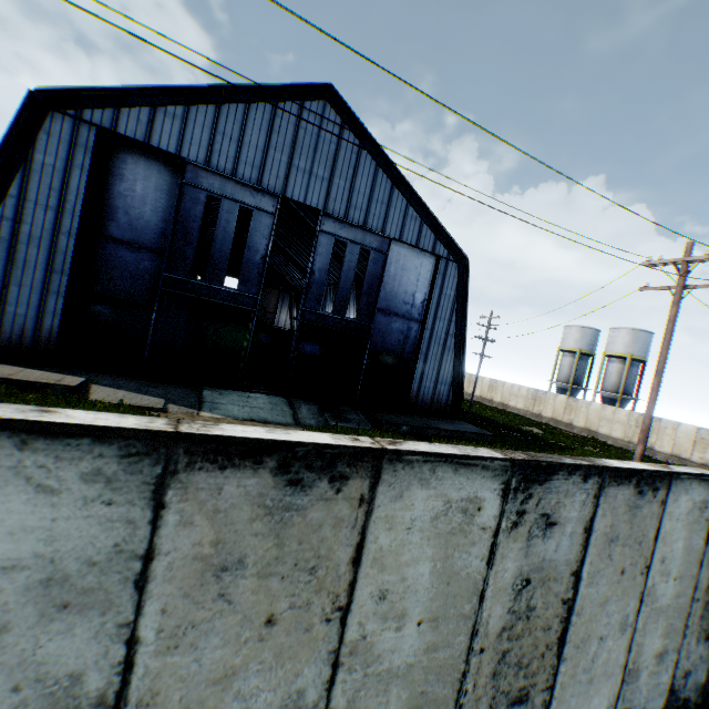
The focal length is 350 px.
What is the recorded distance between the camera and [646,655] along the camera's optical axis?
13.5 ft

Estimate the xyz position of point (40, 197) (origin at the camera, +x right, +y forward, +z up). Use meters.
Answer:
(-13.17, 14.87, 6.57)

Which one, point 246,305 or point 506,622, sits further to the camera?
point 246,305

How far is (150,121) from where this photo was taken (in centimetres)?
1609

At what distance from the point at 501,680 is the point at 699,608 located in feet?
11.6

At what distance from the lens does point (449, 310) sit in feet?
79.4

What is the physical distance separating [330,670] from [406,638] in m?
0.58

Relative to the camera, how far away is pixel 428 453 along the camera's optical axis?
2.46m

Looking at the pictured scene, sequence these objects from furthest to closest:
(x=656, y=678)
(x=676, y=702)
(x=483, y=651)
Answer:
(x=676, y=702)
(x=656, y=678)
(x=483, y=651)

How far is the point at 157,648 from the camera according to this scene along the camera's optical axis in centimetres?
187

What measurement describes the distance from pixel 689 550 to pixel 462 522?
374 cm

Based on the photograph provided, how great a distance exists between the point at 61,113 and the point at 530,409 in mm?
46222

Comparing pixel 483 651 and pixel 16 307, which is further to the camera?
pixel 16 307

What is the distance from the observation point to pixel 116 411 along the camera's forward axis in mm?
12844

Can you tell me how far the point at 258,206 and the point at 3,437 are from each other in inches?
743

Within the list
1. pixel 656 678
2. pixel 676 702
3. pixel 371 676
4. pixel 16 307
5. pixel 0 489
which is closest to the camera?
pixel 0 489

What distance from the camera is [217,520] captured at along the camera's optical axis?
1917 mm

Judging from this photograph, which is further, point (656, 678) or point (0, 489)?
point (656, 678)

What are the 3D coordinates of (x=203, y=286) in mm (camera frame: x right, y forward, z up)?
(-7525, 17641, 3390)

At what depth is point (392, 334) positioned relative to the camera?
74.0ft

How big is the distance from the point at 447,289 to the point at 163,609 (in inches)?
941

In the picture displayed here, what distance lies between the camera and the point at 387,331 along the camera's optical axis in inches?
881

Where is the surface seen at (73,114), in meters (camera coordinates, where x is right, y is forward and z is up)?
(-11.88, 14.99, 10.14)
